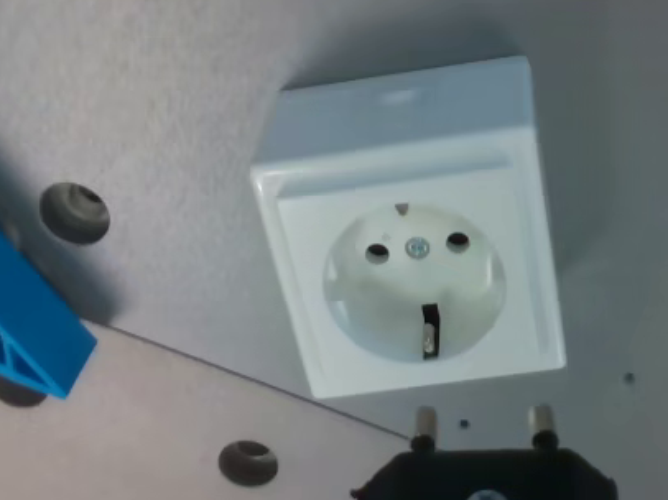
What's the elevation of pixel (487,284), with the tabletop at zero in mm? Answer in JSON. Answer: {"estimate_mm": 42}
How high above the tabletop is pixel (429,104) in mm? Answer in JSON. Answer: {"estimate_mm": 25}
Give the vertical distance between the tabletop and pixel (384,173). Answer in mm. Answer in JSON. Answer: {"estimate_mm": 49}
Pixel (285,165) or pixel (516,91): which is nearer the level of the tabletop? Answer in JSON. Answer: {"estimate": "pixel (516,91)"}
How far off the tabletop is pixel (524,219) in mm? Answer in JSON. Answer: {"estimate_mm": 48}
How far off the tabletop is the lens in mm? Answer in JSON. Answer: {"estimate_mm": 237}
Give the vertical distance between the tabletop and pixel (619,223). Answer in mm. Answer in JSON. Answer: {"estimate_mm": 0}
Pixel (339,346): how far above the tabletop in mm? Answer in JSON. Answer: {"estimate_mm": 50}
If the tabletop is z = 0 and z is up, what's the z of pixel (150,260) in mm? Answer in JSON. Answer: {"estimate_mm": 0}
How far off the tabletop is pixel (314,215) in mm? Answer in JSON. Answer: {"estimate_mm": 50}
